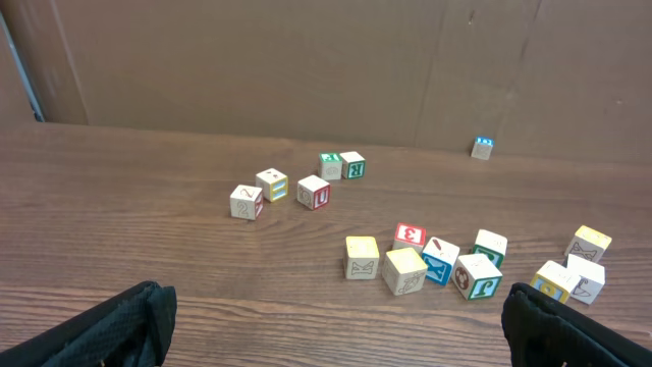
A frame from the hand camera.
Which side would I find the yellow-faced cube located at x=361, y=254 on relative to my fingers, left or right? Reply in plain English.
Right, as far as I can tell.
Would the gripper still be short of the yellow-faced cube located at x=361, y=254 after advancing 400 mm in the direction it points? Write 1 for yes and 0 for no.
0
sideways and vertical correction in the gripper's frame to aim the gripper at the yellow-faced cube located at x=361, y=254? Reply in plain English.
Shift 33 mm right and 127 mm down.
